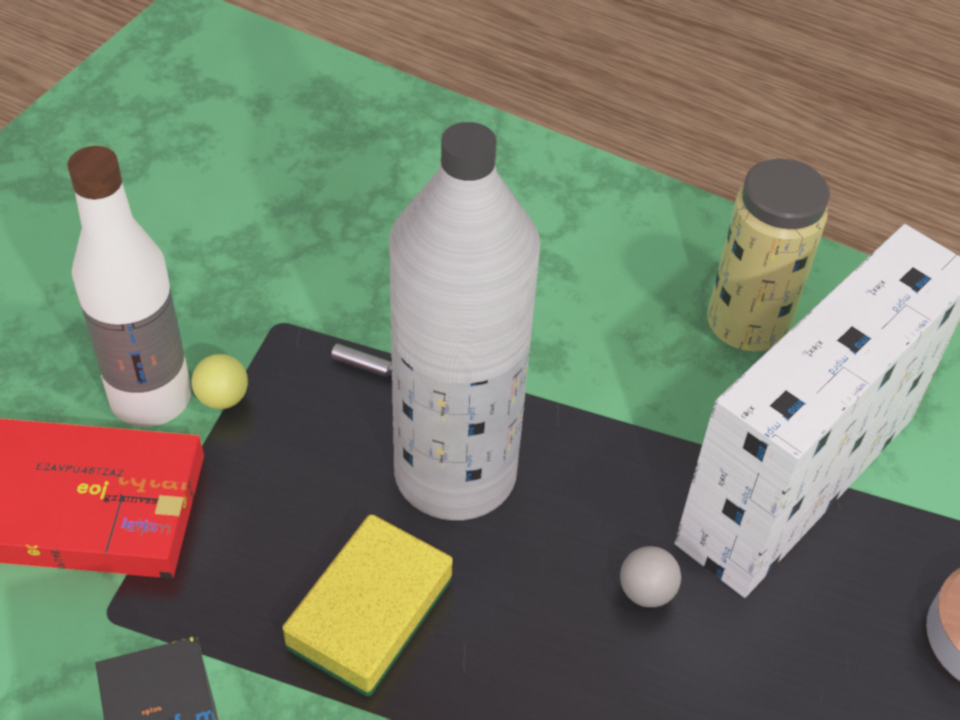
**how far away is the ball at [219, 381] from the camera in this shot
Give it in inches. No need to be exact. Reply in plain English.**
38 inches or so.

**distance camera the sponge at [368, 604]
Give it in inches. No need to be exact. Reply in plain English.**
The camera is 34 inches from the sponge at [368, 604].

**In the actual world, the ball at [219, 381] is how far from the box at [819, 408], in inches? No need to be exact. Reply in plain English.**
Looks like 17 inches.

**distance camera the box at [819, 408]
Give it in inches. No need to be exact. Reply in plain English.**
Around 32 inches.

